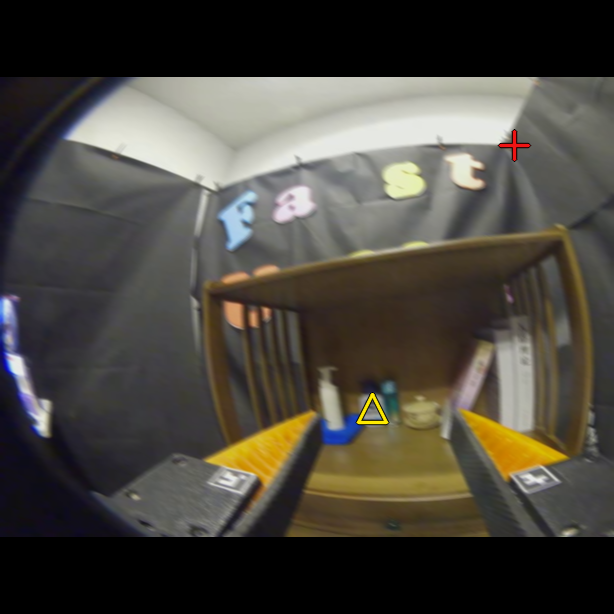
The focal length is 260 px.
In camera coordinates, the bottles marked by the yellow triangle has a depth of 580 mm.
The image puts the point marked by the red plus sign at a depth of 752 mm.
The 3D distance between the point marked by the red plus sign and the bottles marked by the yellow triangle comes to 1549 mm.
